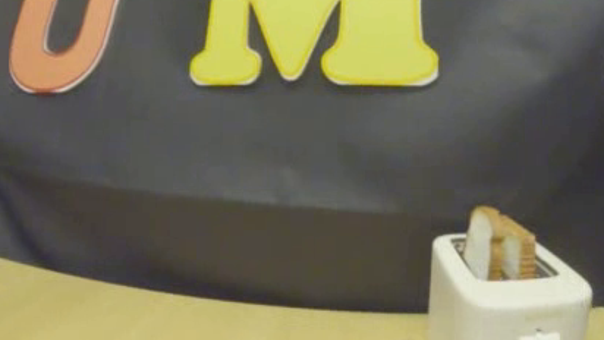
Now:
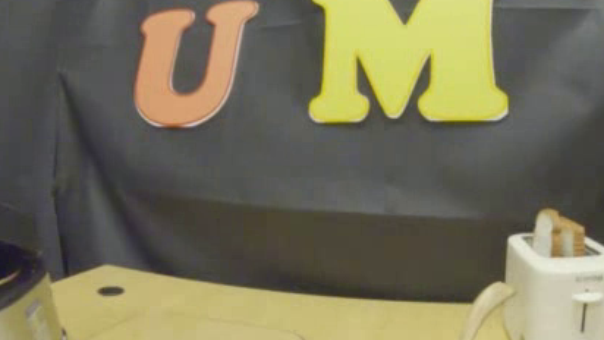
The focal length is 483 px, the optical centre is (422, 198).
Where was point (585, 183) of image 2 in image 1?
[534, 172]
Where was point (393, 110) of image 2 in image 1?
[291, 70]
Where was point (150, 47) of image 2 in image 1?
[30, 1]
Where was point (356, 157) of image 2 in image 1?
[246, 130]
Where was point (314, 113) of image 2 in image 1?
[196, 74]
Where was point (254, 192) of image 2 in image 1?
[126, 174]
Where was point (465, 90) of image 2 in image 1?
[382, 44]
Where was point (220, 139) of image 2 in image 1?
[92, 108]
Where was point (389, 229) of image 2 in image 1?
[282, 222]
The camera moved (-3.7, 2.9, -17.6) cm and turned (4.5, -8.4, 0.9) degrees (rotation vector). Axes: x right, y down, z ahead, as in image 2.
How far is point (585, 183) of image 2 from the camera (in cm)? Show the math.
In image 1: (534, 172)
Lens distortion: too large to triangulate
Depth ≈ 73.7 cm
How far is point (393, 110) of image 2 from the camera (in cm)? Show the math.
In image 1: (291, 70)
Lens distortion: too large to triangulate
Depth ≈ 80.6 cm
